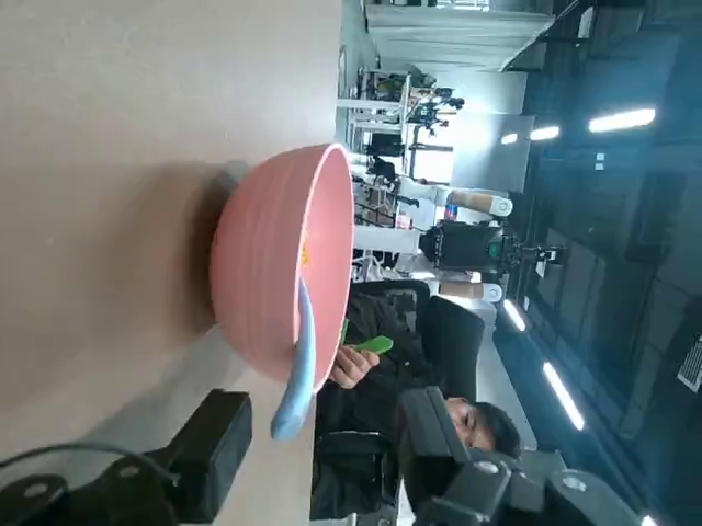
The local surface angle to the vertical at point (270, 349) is 15°.
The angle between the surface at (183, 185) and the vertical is 90°.
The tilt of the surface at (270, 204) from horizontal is 68°.
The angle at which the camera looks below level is 7°.
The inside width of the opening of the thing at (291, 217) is 0.129 m.
